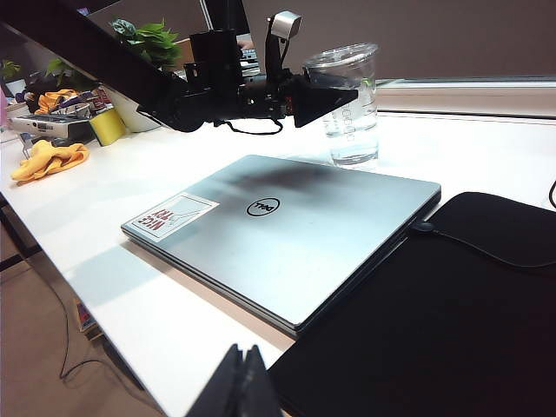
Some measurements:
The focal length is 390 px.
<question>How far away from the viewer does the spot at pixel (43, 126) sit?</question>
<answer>104.0 centimetres</answer>
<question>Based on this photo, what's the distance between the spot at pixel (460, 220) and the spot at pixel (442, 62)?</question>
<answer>46.6 centimetres</answer>
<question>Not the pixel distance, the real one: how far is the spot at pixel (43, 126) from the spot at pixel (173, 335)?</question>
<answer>94.2 centimetres</answer>
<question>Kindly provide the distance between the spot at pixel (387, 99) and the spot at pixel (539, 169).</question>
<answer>39.0 centimetres</answer>
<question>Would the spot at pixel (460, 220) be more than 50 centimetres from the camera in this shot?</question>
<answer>No</answer>
